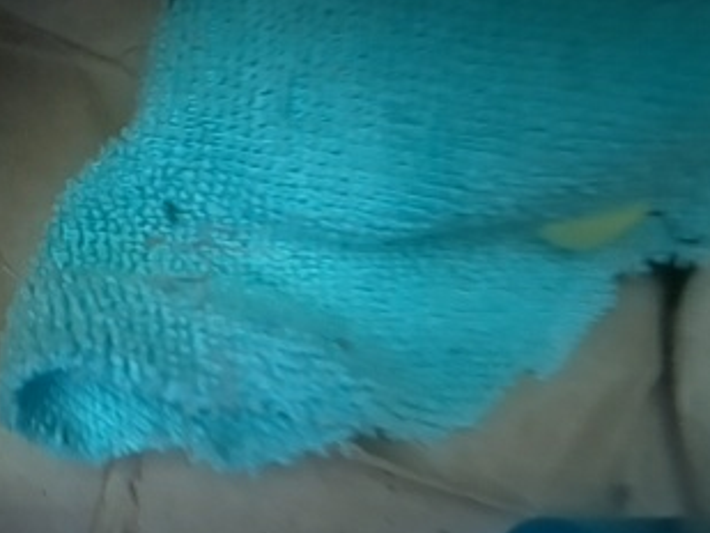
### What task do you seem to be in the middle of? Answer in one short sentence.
You seem to be handling or tidying a cloth spread on a tiled surface, though the photo doesn't make the task certain.

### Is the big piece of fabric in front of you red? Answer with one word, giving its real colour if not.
Turquoise

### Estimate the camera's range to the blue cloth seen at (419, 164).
115mm

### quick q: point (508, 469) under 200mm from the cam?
yes

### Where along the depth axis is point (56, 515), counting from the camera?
114mm

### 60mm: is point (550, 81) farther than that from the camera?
yes

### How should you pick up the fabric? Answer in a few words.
Pinch a raised fold, lift gently.

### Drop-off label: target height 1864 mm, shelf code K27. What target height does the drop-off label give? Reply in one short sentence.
The label gives a target height of 1864 mm.

